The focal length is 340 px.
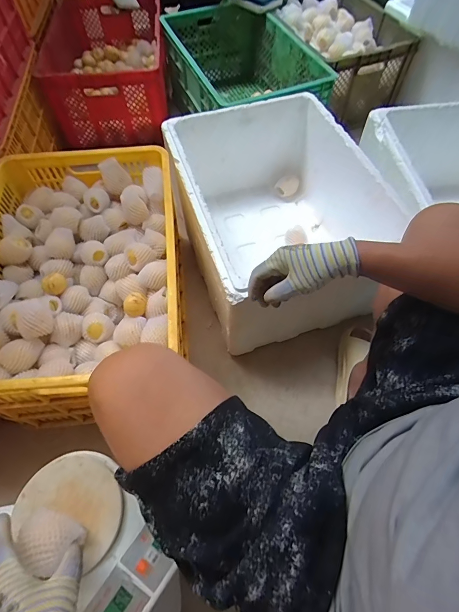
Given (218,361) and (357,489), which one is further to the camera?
(218,361)

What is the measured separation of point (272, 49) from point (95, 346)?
1330 millimetres

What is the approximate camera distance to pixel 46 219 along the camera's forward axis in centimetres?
81.6

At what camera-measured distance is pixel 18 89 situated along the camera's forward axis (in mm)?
1002

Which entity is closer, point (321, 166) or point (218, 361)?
point (218, 361)

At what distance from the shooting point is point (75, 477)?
46.1 cm

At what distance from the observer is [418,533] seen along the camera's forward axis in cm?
24.0

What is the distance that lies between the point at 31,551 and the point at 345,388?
0.663 metres

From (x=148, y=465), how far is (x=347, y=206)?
2.741ft

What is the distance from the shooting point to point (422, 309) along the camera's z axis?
0.501 m

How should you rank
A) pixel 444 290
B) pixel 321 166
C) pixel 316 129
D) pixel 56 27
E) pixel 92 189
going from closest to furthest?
1. pixel 444 290
2. pixel 92 189
3. pixel 316 129
4. pixel 321 166
5. pixel 56 27

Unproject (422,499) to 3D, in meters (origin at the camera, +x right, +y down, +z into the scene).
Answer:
(0.147, 0.147, 0.261)

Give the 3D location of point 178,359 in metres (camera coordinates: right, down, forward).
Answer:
(-0.062, 0.064, 0.417)

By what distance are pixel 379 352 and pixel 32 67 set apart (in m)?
1.330

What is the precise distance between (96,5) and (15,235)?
1.270 m

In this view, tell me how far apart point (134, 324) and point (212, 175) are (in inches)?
25.19

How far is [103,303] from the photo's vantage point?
776 millimetres

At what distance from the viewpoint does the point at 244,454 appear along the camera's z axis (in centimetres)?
35.6

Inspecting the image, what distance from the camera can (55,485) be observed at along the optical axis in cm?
45.8

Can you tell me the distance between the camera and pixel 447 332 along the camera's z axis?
0.471 m

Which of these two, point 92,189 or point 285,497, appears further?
point 92,189

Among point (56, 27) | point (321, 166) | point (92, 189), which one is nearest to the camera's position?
point (92, 189)

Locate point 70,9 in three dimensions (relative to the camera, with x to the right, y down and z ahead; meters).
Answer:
(-0.661, -1.231, 1.427)
